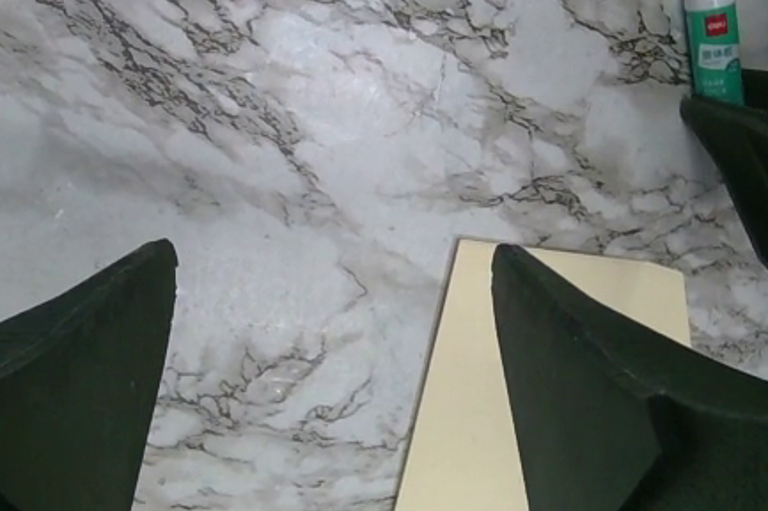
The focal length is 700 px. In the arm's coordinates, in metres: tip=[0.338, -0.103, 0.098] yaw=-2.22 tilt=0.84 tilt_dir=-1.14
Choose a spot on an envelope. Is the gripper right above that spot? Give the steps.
Envelope: pixel (458, 483)
Going straight down, the gripper lands at: (219, 193)
Gap right in the image ≈ 0.099 m
Gap up in the image ≈ -0.134 m
Image right, in the arm's axes = (cos(yaw), sin(yaw)) = (cos(-2.22), sin(-2.22)) = (-0.605, -0.797)
Image up, in the arm's axes = (-sin(yaw), cos(yaw)) = (0.797, -0.605)
Move = gap right * image right + gap up * image up = 0.099 * (-0.605, -0.797) + (-0.134) * (0.797, -0.605) = (-0.167, 0.002) m
Target = tip + move = (0.338, -0.103) + (-0.167, 0.002) = (0.171, -0.101) m
Length of the move = sqrt((-0.167)^2 + 0.002^2) = 0.167 m
Lined up (within 0.02 m)? 0.167 >= 0.02, so no
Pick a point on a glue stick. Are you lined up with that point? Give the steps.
Glue stick: pixel (710, 52)
Going straight down, the gripper lands at: (219, 193)
Gap right in the image ≈ 0.215 m
Gap up in the image ≈ 0.046 m
Image right, in the arm's axes = (cos(yaw), sin(yaw)) = (cos(-2.22), sin(-2.22)) = (-0.605, -0.797)
Image up, in the arm's axes = (-sin(yaw), cos(yaw)) = (0.797, -0.605)
Move = gap right * image right + gap up * image up = 0.215 * (-0.605, -0.797) + 0.046 * (0.797, -0.605) = (-0.093, -0.199) m
Target = tip + move = (0.338, -0.103) + (-0.093, -0.199) = (0.245, -0.302) m
Length of the move = sqrt((-0.093)^2 + (-0.199)^2) = 0.220 m
Lined up (within 0.02 m)? 0.220 >= 0.02, so no
